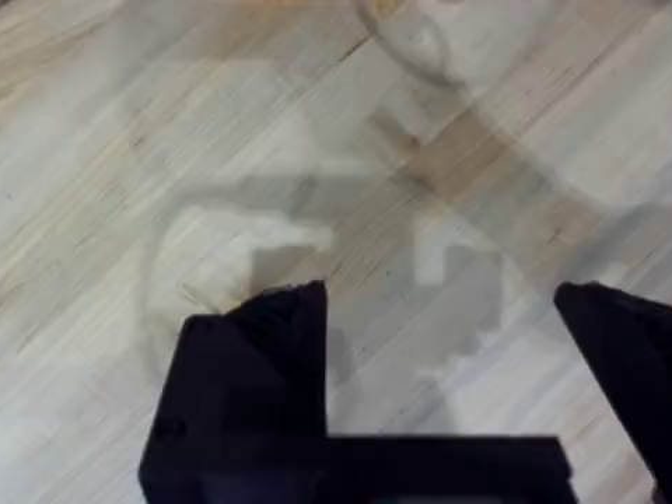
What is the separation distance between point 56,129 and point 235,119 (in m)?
0.132

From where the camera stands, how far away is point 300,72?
38.5cm

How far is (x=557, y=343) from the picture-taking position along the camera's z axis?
1.308 ft

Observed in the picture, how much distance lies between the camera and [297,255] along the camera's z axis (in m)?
0.385

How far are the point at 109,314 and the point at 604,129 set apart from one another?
40.3 cm

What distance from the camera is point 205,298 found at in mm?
380

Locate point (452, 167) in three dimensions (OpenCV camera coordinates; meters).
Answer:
(0.089, -0.065, 0.393)

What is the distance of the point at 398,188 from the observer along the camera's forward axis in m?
0.390

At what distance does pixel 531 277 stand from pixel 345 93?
0.661 feet

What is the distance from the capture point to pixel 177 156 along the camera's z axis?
0.379 metres

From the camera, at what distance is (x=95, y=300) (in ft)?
1.231

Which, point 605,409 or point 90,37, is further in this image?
point 605,409

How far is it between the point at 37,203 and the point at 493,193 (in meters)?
0.343

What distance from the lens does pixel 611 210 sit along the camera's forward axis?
1.317ft

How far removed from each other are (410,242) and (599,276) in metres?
0.151

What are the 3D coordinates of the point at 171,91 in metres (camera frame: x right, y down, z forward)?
(-0.123, -0.119, 0.379)

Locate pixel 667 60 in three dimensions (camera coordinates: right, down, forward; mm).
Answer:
(259, -149, 404)

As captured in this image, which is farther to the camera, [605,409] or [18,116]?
[605,409]

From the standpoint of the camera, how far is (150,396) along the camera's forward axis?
37.8 centimetres

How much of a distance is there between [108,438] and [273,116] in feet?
0.889

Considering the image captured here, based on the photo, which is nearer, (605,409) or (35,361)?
(35,361)
